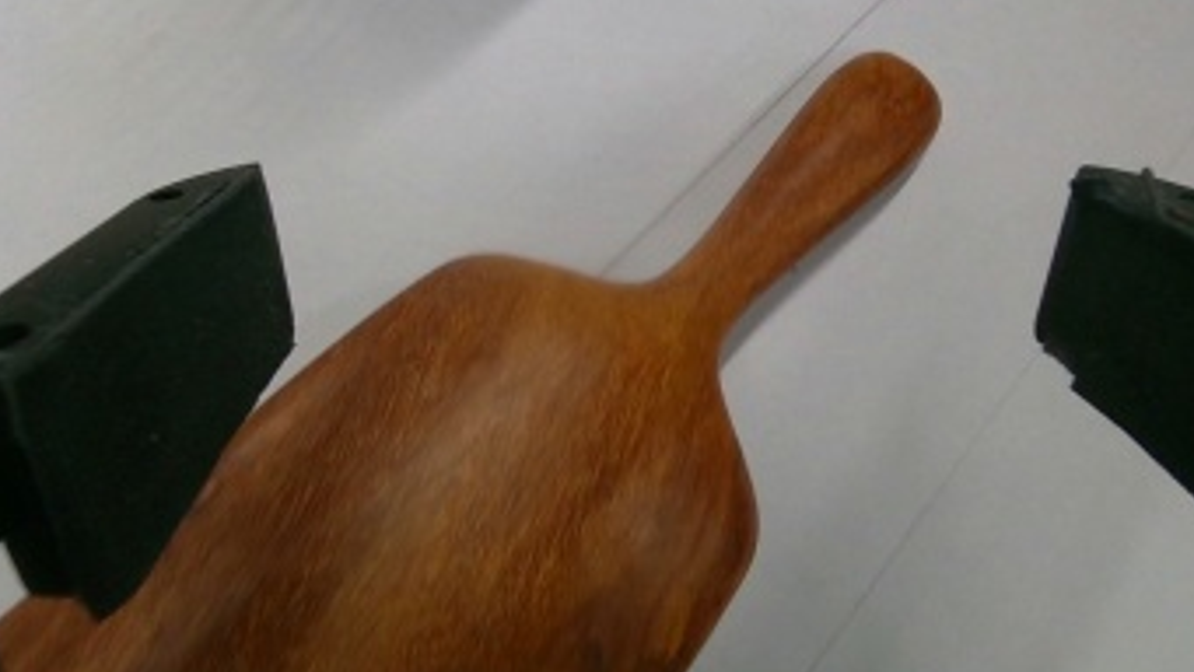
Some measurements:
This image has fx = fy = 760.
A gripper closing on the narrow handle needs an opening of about 2.2 cm.
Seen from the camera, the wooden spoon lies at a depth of 12.0 cm.
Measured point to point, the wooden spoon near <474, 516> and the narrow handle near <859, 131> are 12.2 cm apart.
